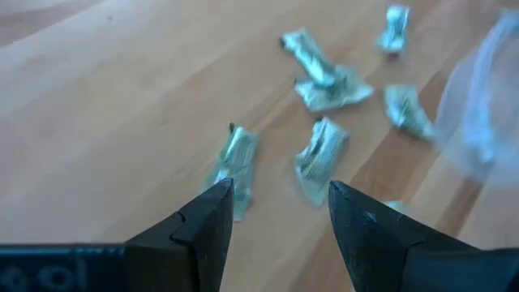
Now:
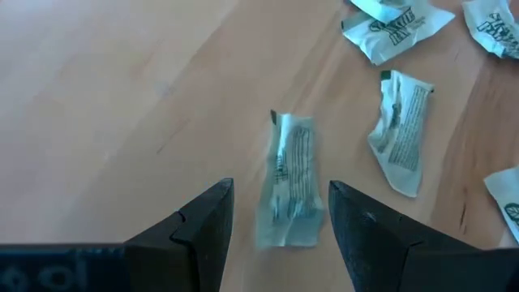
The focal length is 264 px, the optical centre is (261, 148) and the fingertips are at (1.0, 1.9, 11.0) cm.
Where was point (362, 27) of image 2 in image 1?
[308, 85]
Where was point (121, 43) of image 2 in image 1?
[139, 59]
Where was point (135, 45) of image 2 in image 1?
[149, 62]
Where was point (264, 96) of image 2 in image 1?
[229, 113]
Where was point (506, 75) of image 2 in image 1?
[405, 140]
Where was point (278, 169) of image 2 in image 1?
[224, 161]
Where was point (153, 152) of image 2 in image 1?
[137, 140]
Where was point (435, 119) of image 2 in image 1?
[347, 157]
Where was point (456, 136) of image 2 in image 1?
[360, 172]
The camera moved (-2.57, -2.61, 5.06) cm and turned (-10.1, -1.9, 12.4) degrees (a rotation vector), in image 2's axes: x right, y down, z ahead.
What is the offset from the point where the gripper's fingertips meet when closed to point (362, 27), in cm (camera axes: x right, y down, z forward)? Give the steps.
In image 1: (308, 85)
Lens distortion: small
Without the rotation = (308, 85) rotated by (10.1, 1.9, -12.4) degrees = (299, 22)
Disparity in x = 299 − 362 = -63 px
Pixels from centre = 299 − 261 = 38 px
Depth = (focal length × move right − pixels from centre × move ahead) ÷ disparity = (264 × (-2.57) − 38 × 5.06) ÷ (-63) = (-678.48 − 192.28) ÷ (-63) = -870.76 ÷ (-63) = 13.8 cm
Right of the camera = (x − centre x) × depth ÷ focal length = (362 − 261) × 13.8 ÷ 264 = 5.3 cm
Down from the camera = (y − centre y) × depth ÷ focal length = (27 − 148) × 13.8 ÷ 264 = -6.3 cm
From the fingertips = (right, down, depth) − fingertips = (5.3, -6.3, 13.8) − (1.0, 1.9, 11.0) = (4.3, -8.2, 2.8) cm
Between the fingers? no
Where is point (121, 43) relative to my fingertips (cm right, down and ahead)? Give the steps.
In image 1: (139, 59)
Lens distortion: small
Without the rotation = (139, 59) rotated by (10.1, 1.9, -12.4) degrees = (119, 36)
Disparity in y = 36 − 43 = -7 px, too small to triangulate
Depth by eye ≈ 12.3 cm
Right of the camera = (x − centre x) × depth ÷ focal length = (121 − 261) × 12.3 ÷ 264 = -6.5 cm
Down from the camera = (y − centre y) × depth ÷ focal length = (43 − 148) × 12.3 ÷ 264 = -4.9 cm
From the fingertips = (right, down, depth) − fingertips = (-6.5, -4.9, 12.3) − (1.0, 1.9, 11.0) = (-7.5, -6.8, 1.3) cm
Between the fingers? no
